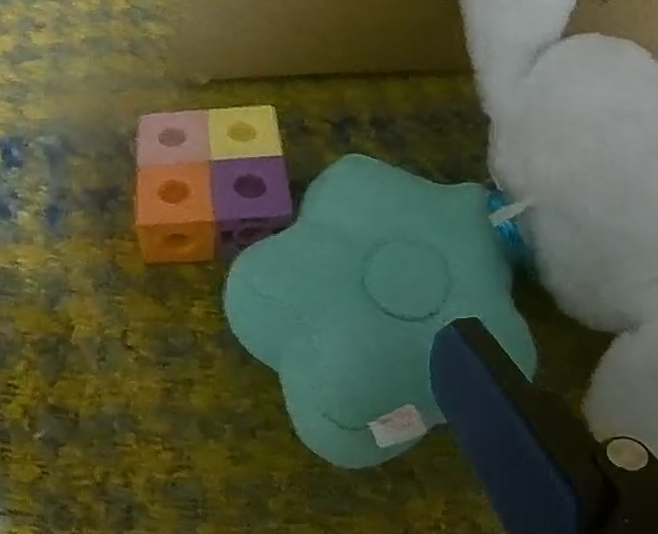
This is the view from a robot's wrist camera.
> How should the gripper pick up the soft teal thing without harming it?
Squeeze it gently by one lobe.
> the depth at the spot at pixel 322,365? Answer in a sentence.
The camera is separated from the spot at pixel 322,365 by 134mm.
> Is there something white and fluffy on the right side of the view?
Yes, a white fluffy object is on the right.
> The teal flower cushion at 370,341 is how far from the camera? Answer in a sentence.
Measured from the camera, the teal flower cushion at 370,341 is 136mm away.
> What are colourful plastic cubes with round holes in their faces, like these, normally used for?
They are normally snapped together for building, counting and learning simple maths.
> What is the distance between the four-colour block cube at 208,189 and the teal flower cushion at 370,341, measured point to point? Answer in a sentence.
distance from the four-colour block cube at 208,189 to the teal flower cushion at 370,341 is roughly 58mm
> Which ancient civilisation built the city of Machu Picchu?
The Inca built Machu Picchu, high in the Andes of Peru.
